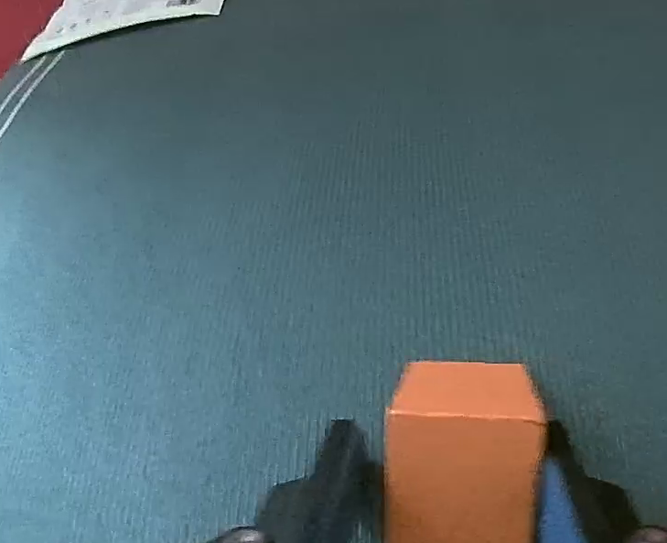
1. the depth at the orange rectangular block (cm)? Roughly is fine. Reply in plain English.
In this image, the depth of the orange rectangular block is roughly 10 centimetres.
2. What's the range from the camera to the point at (65, 14) (cm)? Roughly is fine. Reply in plain English.
Seen from the camera, the point at (65, 14) lies at a depth of 39 centimetres.
3. Can the camera see the teal table right now? Yes or no?
yes
4. Which is the more distant of the point at (353, 471) and the point at (383, 352)? Reply in plain English.
Checking the point at (353, 471) against the point at (383, 352), the farther from the camera turns out to be the point at (383, 352).
